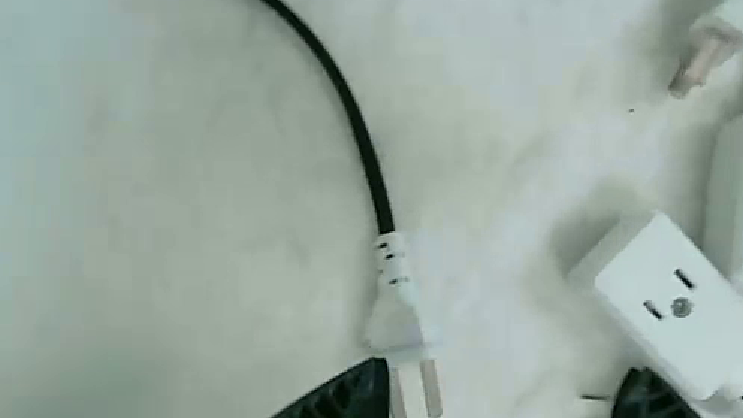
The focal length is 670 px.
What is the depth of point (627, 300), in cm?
17.7
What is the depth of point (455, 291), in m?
0.195
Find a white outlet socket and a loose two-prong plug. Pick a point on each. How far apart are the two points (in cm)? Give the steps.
White outlet socket: at (668, 305), depth ≈ 17.8 cm
Loose two-prong plug: at (396, 333), depth ≈ 19.4 cm
Difference in the image plane ≈ 7.3 cm
Depth difference = 19.4 - 17.8 = 1.6 cm
Distance = sqrt(difference in the image plane^2 + depth difference^2) = sqrt(7.3^2 + 1.6^2) = 7.5 cm
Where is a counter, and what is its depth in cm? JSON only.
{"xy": [120, 269], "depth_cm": 19.0}
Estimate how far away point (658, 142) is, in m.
0.198
